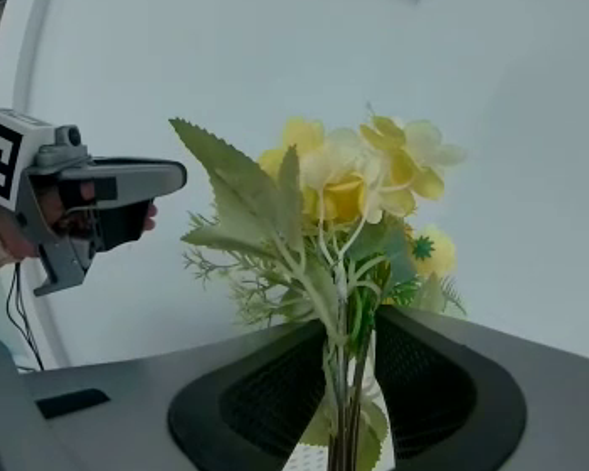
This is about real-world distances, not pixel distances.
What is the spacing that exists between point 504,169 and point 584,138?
13.1 cm

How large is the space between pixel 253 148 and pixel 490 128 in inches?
18.28

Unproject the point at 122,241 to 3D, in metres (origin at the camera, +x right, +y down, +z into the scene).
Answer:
(-0.183, 0.011, 0.259)

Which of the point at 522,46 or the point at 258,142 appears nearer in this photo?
the point at 522,46

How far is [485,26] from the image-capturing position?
0.260 metres

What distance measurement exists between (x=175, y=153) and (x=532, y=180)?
0.649m

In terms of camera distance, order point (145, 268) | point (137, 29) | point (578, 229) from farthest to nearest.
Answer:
point (145, 268)
point (137, 29)
point (578, 229)

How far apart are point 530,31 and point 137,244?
2.799ft

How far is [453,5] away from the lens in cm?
31.9

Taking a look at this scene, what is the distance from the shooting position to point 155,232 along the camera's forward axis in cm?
57.5

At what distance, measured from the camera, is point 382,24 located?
45.5 cm

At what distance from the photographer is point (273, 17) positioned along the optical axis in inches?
17.28

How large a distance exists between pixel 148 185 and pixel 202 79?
1.277 feet

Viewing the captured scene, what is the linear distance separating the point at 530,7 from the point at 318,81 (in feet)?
1.418

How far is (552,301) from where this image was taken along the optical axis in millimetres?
221

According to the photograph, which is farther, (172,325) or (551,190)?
(172,325)

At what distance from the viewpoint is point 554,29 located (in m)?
0.150

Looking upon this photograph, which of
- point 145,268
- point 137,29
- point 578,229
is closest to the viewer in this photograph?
point 578,229

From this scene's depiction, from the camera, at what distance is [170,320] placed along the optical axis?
2.148ft

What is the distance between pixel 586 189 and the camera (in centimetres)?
16.6

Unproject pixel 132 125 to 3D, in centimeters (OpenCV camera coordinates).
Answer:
(-36.0, -21.9, 49.2)

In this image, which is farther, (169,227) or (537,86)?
(169,227)

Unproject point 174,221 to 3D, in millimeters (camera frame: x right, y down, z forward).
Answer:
(-272, -26, 572)
